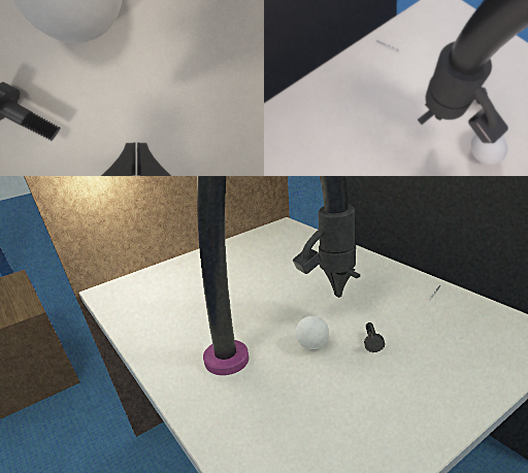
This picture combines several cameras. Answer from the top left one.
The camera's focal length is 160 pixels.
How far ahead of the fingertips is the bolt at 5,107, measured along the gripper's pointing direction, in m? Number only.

0.035

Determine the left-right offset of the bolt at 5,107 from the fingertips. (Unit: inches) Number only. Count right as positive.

-4.6

